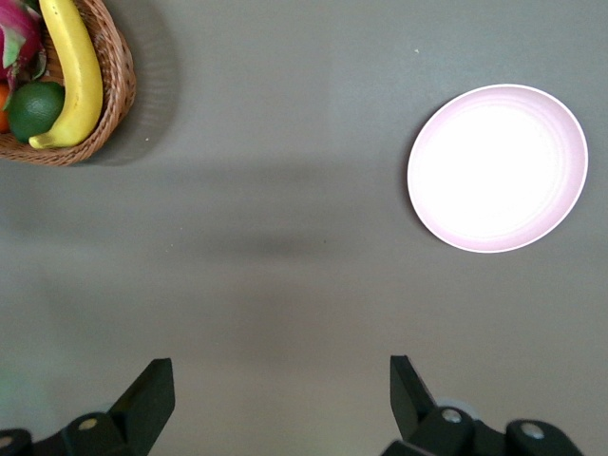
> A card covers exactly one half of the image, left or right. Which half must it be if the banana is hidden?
Left.
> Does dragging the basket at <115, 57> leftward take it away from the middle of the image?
Yes.
